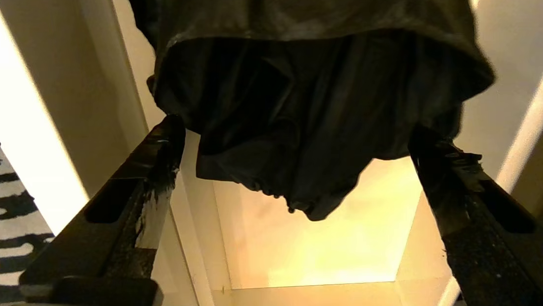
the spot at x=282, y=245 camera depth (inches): 12.2
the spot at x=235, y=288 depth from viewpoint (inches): 13.2
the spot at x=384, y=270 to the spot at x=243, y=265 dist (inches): 5.9
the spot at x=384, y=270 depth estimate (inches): 13.3
